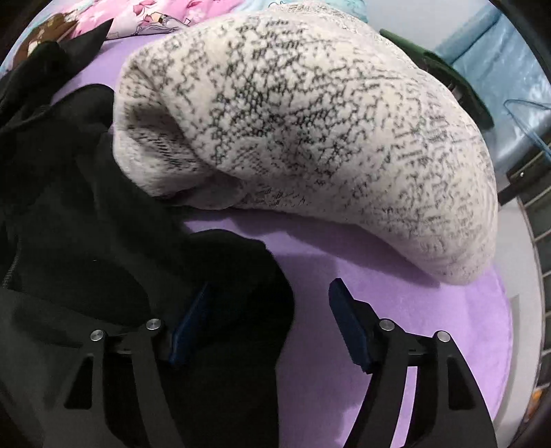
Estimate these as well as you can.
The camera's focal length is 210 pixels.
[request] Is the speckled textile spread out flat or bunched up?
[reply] The speckled textile is bunched up.
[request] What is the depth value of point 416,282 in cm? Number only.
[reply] 13.4
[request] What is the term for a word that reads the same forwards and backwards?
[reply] Such a word is called a palindrome.
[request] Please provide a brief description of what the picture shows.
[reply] Dark fabric and a bundled, speckled textile rest on a purple surface, with black gripper fingers visible along the lower edge.
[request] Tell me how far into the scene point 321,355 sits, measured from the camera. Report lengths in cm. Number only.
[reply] 11.2
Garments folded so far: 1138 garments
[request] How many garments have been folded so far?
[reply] 1138 garments
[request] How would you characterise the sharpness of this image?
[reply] Slightly soft and grainy
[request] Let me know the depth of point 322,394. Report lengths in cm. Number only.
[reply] 9.9
